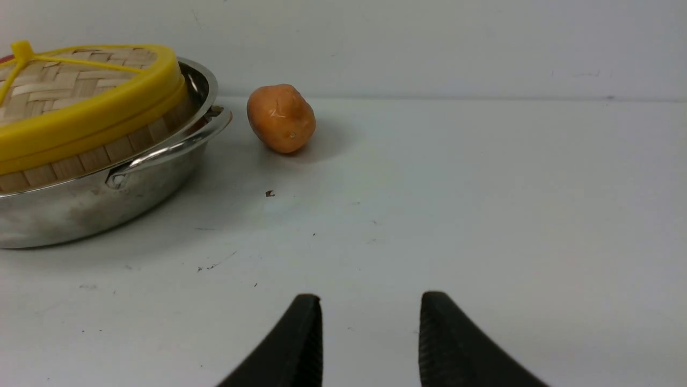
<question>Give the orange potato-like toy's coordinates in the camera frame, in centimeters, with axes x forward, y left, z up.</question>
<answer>(44.5, 6.5, 7.4)</answer>
